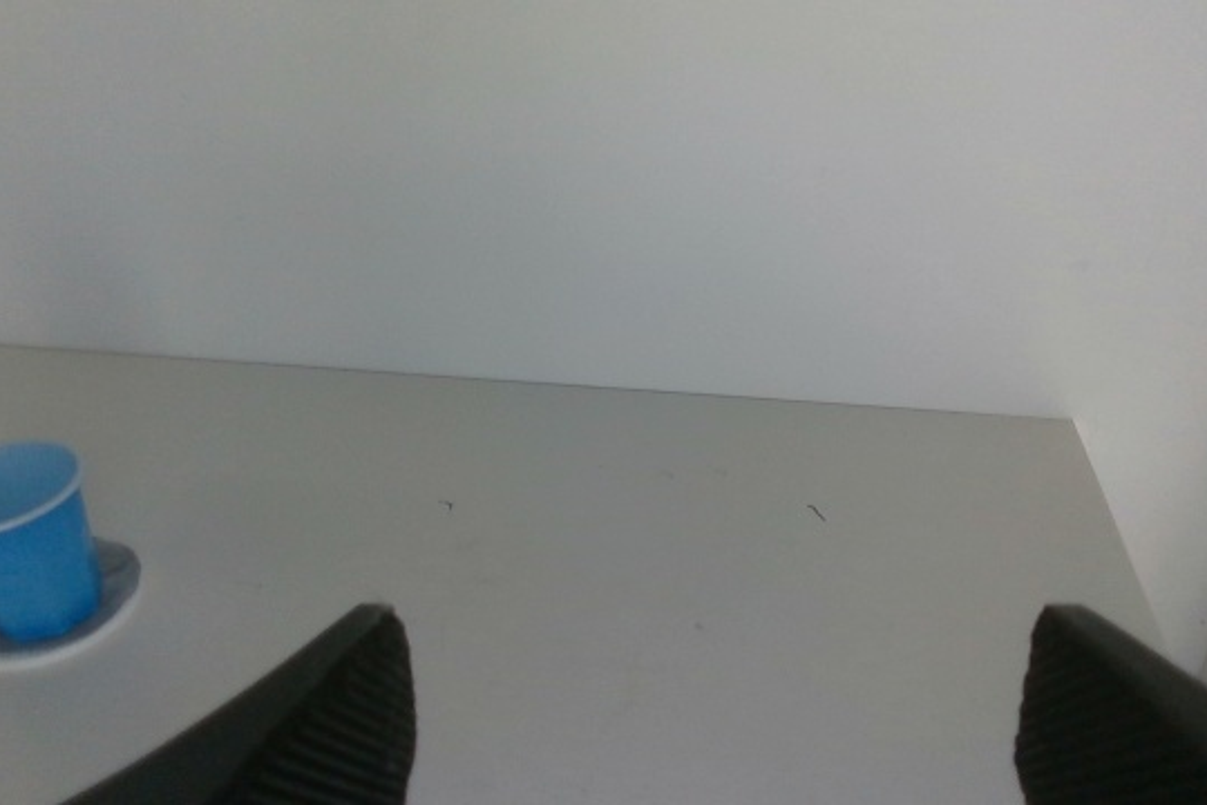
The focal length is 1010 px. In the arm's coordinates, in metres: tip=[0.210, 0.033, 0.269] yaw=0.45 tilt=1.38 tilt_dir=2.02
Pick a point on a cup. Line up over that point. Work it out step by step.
Cup: at (21, 537)
Spot straight below the gripper: below the picture
Gap right in the picture ≈ -0.283 m
Gap up in the picture ≈ 0.252 m
Picture right, in the arm's axes = (cos(yaw), sin(yaw)) = (cos(0.45), sin(0.45)) = (0.900, 0.435)
Picture up, in the arm's axes = (-sin(yaw), cos(yaw)) = (-0.435, 0.900)
Move = gap right × picture right + gap up × picture up = -0.283 × (0.900, 0.435) + 0.252 × (-0.435, 0.900) = (-0.364, 0.104) m
Target = tip + move = (0.210, 0.033) + (-0.364, 0.104) = (-0.154, 0.137) m
Length of the move = √((-0.364)² + 0.104²) = 0.379 m
Lined up already (within 0.02 m)? 0.379 ≥ 0.02, so no
